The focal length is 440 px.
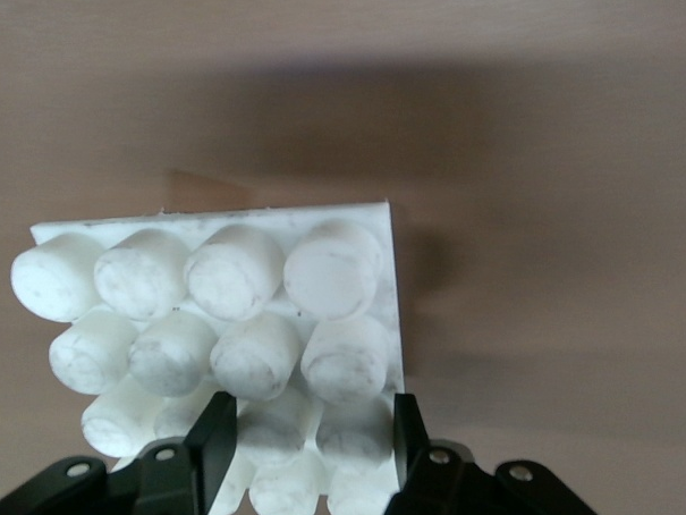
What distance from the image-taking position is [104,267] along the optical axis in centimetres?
13.4

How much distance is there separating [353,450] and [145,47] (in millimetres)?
139

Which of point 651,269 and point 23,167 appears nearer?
point 651,269

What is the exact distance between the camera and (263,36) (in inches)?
4.63

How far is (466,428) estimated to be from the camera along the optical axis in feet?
0.531

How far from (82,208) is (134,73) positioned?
5.2 cm

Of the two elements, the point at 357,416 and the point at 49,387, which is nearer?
the point at 357,416

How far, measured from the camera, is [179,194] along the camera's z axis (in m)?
0.142

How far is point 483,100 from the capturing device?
0.115 metres

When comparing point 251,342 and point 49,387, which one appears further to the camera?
point 49,387

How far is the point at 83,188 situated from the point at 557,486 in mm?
164

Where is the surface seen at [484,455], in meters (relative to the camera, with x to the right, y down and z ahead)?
(0.054, 0.075, 0.166)

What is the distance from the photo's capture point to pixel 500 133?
0.118 m

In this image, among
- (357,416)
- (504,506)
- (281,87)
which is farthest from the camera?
(357,416)

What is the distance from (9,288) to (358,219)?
14.5cm

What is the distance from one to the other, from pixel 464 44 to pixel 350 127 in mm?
36

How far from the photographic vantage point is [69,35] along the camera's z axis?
0.415ft

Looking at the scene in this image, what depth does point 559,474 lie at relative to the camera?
163 millimetres

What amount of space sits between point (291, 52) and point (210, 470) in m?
0.119

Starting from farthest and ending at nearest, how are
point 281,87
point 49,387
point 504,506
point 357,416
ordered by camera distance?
point 49,387 → point 357,416 → point 281,87 → point 504,506

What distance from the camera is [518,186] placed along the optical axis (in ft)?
0.403

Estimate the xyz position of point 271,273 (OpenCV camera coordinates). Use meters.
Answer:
(-0.022, 0.005, 0.133)

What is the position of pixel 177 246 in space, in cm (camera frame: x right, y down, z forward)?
(-5.4, -0.4, 14.2)
